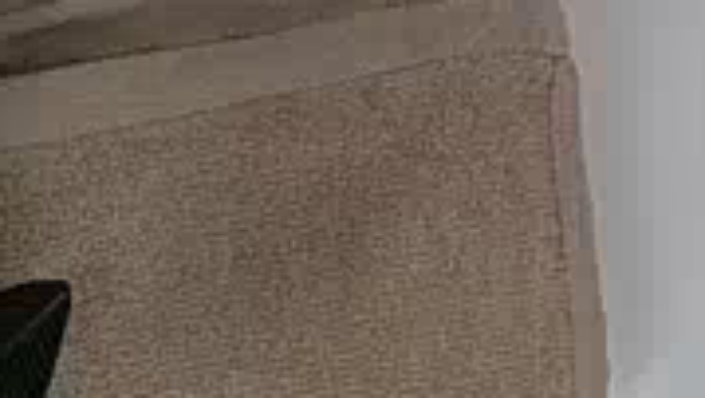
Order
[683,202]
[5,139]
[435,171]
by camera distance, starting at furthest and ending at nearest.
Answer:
1. [683,202]
2. [435,171]
3. [5,139]

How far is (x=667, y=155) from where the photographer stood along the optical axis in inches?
10.38

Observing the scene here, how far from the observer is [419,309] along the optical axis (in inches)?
8.68

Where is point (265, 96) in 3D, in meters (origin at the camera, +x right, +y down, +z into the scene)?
(-0.020, -0.024, 0.197)

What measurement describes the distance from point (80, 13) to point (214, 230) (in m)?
0.058

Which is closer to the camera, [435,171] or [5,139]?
[5,139]

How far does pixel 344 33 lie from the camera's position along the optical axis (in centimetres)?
19.8

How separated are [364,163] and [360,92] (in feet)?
0.058

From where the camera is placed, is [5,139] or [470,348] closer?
[5,139]

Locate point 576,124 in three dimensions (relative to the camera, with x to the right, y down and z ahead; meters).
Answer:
(0.058, -0.019, 0.218)

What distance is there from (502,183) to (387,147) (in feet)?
0.104

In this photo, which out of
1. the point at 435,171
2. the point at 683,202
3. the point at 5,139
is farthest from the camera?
the point at 683,202

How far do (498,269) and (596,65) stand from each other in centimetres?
7.7

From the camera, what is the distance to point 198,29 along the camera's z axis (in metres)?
0.198

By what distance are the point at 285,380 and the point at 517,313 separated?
0.202ft

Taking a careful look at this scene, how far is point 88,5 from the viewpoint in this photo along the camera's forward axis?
7.53 inches

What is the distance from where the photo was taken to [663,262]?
0.893 ft

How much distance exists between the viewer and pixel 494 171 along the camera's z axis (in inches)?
8.44

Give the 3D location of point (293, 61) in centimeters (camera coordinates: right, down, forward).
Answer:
(-1.3, -3.2, 19.6)

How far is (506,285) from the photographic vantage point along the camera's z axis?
0.726ft

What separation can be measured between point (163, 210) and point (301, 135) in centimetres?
3.6

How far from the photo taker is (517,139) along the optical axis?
0.699 ft
